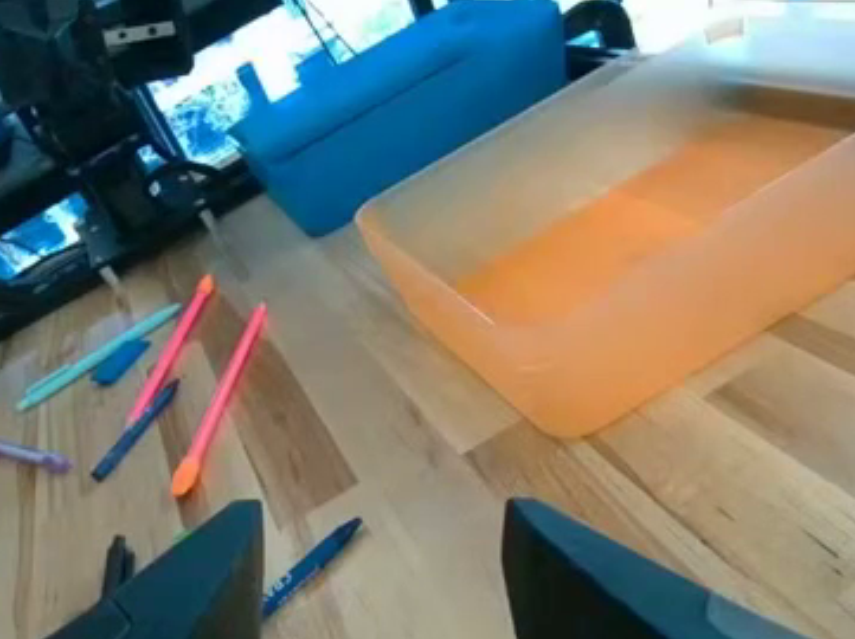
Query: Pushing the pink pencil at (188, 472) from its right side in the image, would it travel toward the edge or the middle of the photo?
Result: the edge
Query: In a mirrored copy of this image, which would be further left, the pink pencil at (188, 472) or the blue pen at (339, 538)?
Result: the blue pen
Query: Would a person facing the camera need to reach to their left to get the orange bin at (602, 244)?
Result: yes
